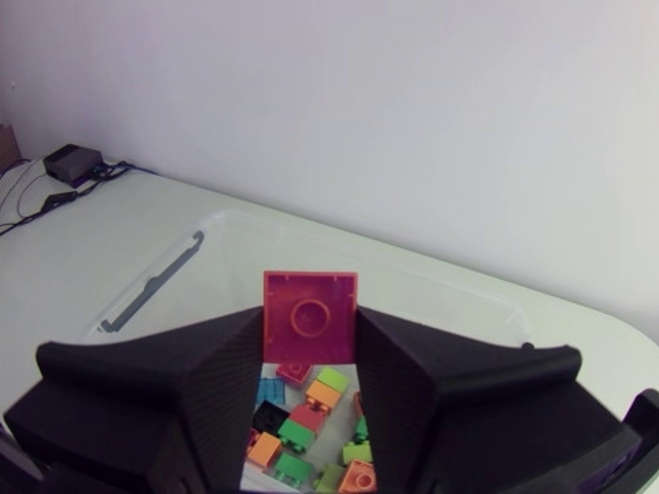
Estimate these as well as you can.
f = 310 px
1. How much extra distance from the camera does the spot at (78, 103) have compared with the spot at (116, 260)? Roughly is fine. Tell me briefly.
It's 187 mm farther away.
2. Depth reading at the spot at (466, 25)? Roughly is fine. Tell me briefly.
289 mm, roughly.
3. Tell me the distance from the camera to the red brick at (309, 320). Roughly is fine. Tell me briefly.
Roughly 102 mm.
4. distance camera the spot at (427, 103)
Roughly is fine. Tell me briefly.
376 mm, roughly.
